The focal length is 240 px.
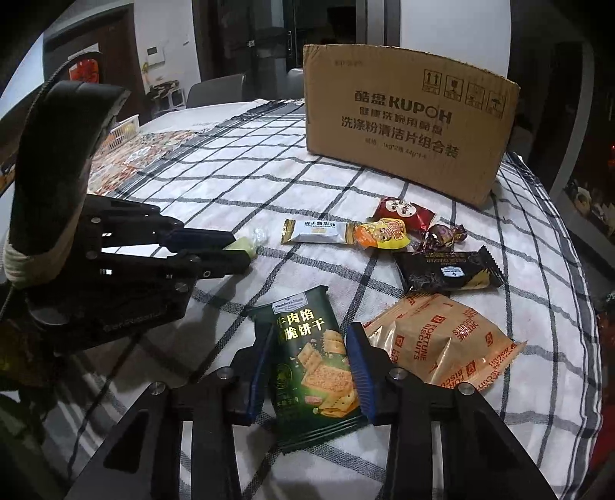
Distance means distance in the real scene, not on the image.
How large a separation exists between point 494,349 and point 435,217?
12.9 centimetres

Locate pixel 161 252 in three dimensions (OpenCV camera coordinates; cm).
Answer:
(-13.9, -1.2, 18.8)

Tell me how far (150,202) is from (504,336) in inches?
14.35

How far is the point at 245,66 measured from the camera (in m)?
1.294

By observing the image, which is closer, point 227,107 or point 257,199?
point 257,199

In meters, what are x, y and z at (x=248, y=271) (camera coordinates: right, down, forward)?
(-0.046, 0.005, 0.170)

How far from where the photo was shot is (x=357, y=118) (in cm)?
22.3

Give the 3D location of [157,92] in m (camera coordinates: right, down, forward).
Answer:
(-1.371, -1.532, 1.341)

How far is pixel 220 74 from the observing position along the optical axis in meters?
1.404

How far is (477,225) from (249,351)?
9.36 inches

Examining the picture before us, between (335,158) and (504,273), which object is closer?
(504,273)

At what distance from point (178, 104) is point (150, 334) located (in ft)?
7.746

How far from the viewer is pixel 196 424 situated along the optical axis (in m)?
0.050

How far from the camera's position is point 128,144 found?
0.537m

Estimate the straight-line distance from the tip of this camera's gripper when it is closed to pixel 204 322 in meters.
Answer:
0.073

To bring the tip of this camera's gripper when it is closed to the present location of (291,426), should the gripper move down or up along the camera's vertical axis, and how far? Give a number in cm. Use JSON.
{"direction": "down", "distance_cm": 3.9}

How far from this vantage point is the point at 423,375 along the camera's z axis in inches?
3.52

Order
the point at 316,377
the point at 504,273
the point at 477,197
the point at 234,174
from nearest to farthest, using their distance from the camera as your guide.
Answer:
the point at 316,377 < the point at 504,273 < the point at 477,197 < the point at 234,174

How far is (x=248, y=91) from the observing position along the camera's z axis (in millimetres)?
688

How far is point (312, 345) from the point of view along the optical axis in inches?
4.57

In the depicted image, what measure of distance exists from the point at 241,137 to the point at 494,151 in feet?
1.285

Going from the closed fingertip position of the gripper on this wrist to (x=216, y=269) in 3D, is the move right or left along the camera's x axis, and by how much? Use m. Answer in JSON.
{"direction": "left", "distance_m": 0.060}

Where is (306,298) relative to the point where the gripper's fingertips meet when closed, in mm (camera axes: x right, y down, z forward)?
(-4, -17, 7)

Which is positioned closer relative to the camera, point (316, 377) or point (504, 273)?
point (316, 377)

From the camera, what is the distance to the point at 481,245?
18.0 cm

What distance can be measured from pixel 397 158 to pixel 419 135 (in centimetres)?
4.0

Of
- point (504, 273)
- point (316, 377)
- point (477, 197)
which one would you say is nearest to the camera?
point (316, 377)
